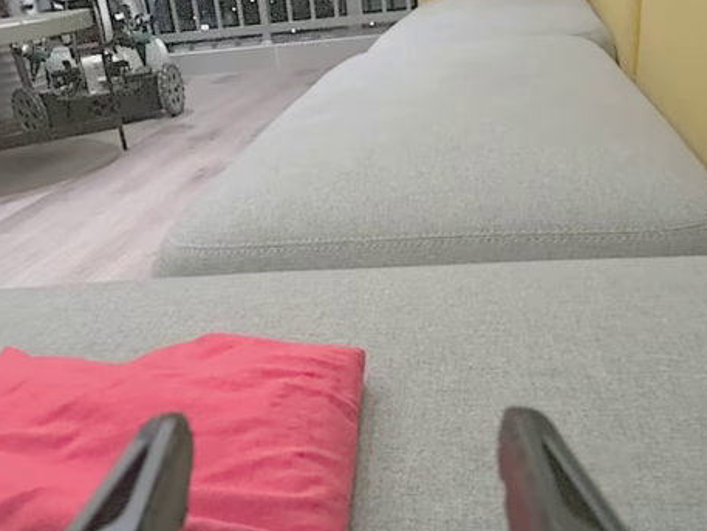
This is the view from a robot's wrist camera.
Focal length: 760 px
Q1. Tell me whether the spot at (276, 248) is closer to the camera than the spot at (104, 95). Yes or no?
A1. yes

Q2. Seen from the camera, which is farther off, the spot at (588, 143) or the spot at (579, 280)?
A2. spot at (588, 143)

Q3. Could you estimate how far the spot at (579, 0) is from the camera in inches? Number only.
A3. 84.3

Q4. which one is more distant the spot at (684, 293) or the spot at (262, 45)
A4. spot at (262, 45)

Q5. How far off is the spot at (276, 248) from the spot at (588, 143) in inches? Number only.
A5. 13.5

